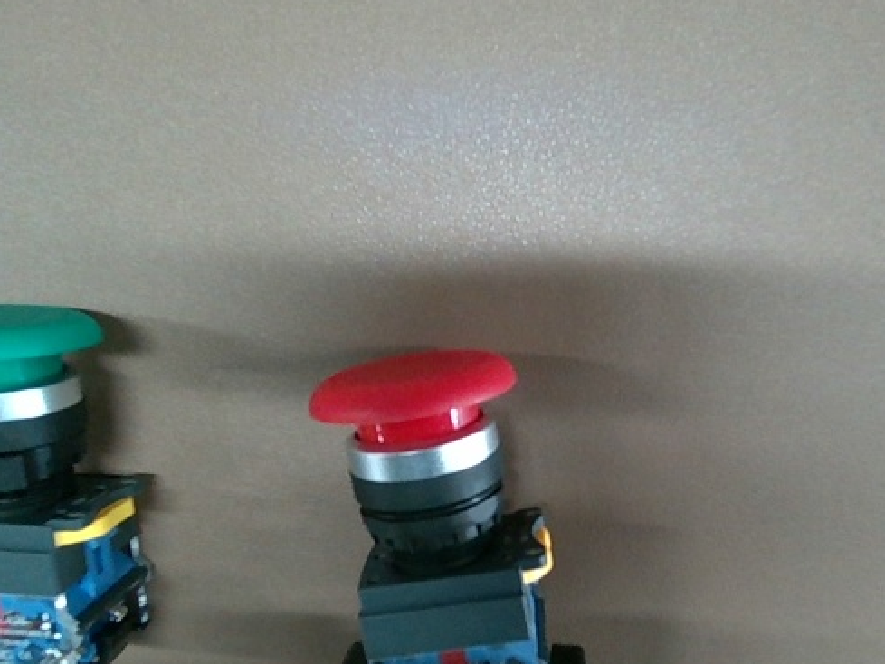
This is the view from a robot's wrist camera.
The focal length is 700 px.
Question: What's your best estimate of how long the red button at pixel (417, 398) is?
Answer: 3.5 cm

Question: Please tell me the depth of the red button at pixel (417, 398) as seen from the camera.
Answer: 12.2 cm

